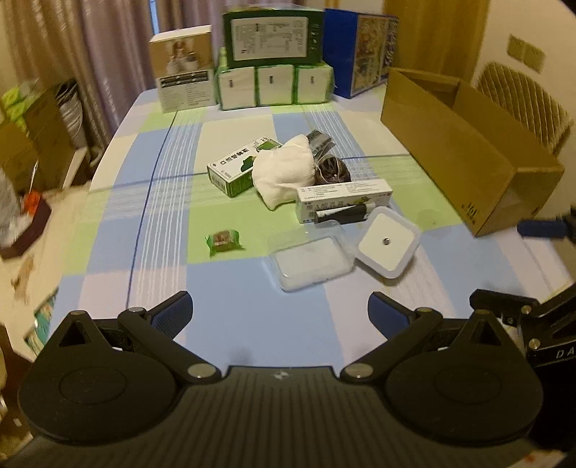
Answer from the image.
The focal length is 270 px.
Input: Would you say point (122,287) lies more than 45 centimeters from where the camera is? True or false?
Output: False.
Input: which one is more distant point (248,58) or the small green wrapped sweet seen at (223,242)
Output: point (248,58)
Input: What's the z-distance of the white cloth seen at (284,171) from the camera in cm?
Output: 34.4
Input: closer one? the white square night light seen at (387,244) / the open cardboard box seen at (464,169)
Output: white square night light
Input: What's the camera depth reading for the long white box seen at (344,199) in cm?
Output: 32.5
Input: How much distance separates the camera from point (220,300) in cm?
Output: 27.0
Input: What's the depth to the green-and-white box seen at (239,171) in cm?
Output: 36.5
Input: Distance of point (293,261) from the lens in cm?
Output: 30.3
